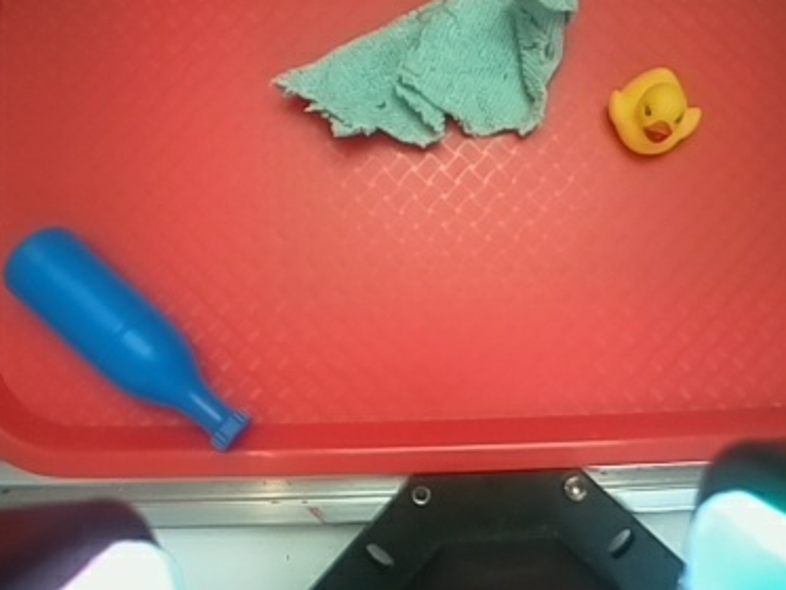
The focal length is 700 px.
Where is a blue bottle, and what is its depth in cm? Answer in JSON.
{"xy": [116, 331], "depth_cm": 25.6}
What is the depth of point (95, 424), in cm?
27.8
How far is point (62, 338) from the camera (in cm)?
27.7
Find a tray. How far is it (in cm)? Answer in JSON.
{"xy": [437, 266], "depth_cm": 28.2}
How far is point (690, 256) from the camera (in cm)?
28.5
